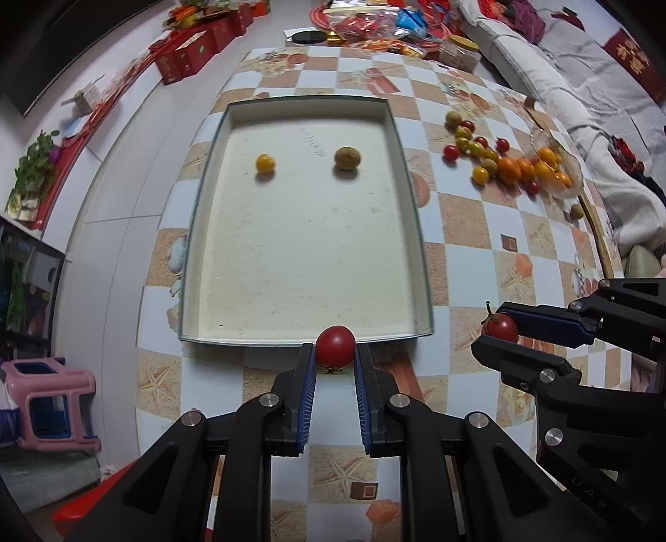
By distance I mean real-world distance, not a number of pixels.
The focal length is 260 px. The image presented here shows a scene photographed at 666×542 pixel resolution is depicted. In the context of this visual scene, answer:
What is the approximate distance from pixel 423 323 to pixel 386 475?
0.152 m

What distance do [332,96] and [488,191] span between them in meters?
0.237

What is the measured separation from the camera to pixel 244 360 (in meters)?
0.218

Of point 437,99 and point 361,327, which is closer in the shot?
point 361,327

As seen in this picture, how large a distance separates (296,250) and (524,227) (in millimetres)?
293

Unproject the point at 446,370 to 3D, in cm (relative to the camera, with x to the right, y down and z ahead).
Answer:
(10.7, 8.3, 22.1)

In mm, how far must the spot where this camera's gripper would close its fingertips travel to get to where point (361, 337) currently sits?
99

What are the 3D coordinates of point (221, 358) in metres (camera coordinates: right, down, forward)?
(-0.107, 0.069, 0.216)

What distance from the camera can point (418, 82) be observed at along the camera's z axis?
0.339 m

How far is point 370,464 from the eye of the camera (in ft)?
0.643

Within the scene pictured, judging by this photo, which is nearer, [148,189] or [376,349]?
[376,349]

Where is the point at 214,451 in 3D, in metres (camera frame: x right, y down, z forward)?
(-0.038, 0.052, 0.062)

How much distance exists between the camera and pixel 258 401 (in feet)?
0.252

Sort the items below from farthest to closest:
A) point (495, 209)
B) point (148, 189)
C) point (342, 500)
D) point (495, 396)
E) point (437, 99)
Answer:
point (148, 189) → point (437, 99) → point (495, 209) → point (495, 396) → point (342, 500)

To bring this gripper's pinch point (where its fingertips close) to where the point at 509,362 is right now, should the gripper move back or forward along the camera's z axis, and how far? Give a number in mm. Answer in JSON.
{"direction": "back", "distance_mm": 35}

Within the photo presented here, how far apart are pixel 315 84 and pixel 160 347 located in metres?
0.429

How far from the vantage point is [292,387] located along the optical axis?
0.290 ft

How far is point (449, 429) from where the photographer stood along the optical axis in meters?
0.068

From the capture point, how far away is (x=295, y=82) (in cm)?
32.5

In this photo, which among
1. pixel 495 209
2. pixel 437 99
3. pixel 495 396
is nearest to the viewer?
pixel 495 396

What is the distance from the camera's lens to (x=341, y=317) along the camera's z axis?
0.229 meters

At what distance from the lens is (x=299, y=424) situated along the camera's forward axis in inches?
2.85

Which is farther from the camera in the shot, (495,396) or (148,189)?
(148,189)

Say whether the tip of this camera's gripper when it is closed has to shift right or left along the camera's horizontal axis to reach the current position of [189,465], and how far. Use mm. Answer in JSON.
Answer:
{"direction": "left", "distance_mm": 38}

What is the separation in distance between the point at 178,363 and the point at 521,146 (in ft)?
1.919

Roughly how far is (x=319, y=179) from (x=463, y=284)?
0.190 m

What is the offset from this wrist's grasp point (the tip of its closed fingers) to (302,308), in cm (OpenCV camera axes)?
(-3.0, -1.3, 9.8)
